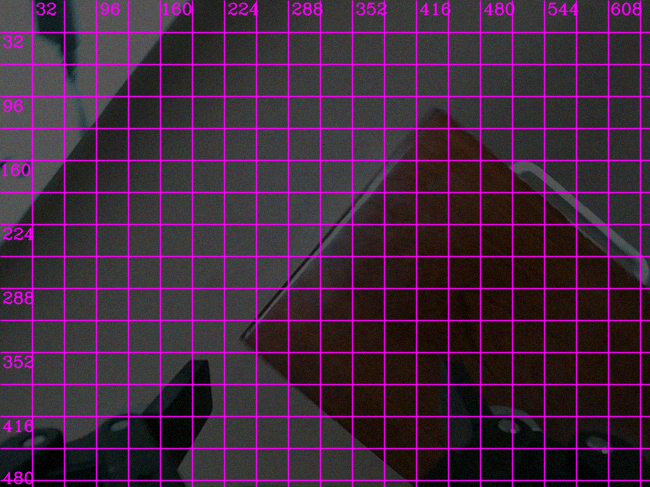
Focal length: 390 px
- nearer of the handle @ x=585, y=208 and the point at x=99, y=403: the handle @ x=585, y=208
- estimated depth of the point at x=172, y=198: 55.1 cm
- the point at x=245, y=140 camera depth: 53.8 cm
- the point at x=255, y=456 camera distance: 57.2 cm
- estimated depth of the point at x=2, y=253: 57.6 cm
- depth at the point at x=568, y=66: 49.8 cm
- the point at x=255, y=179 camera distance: 54.1 cm
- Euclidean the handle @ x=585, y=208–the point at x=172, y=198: 54.0 cm
